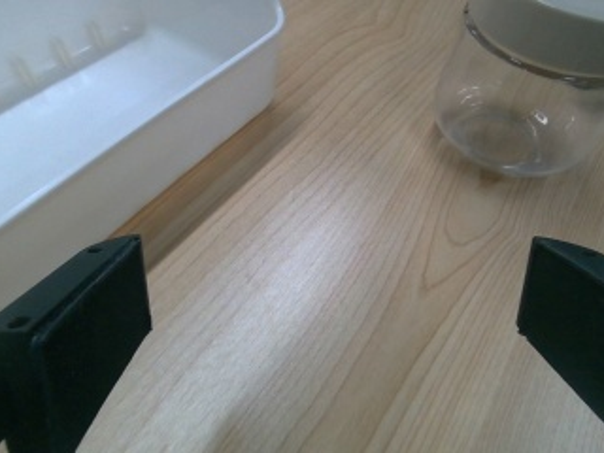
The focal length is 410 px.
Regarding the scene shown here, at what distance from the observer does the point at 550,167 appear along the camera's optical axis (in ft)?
0.619

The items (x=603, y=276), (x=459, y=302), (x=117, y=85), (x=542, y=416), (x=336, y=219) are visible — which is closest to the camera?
(x=603, y=276)

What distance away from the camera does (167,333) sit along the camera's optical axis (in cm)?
15.9

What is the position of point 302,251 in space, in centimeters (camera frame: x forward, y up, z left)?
(18.2, -1.1, 0.0)

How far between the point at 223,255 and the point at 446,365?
0.330 feet

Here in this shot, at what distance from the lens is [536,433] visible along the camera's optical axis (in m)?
0.142

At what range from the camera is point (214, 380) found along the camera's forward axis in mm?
150

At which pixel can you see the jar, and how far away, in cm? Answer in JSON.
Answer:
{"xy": [538, 104], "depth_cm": 16.5}

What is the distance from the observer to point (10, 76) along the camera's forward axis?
224mm

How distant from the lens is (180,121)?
0.544 ft

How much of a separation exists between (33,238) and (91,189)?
2.5 cm

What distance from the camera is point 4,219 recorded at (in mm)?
123

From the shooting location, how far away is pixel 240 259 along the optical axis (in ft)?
0.588

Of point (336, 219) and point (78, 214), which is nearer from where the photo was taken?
point (78, 214)

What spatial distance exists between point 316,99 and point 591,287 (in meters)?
0.196

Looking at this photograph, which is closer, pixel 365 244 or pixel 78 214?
pixel 78 214

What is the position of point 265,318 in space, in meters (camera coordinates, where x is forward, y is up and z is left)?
(0.164, -0.037, 0.015)

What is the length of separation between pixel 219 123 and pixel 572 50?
143 millimetres
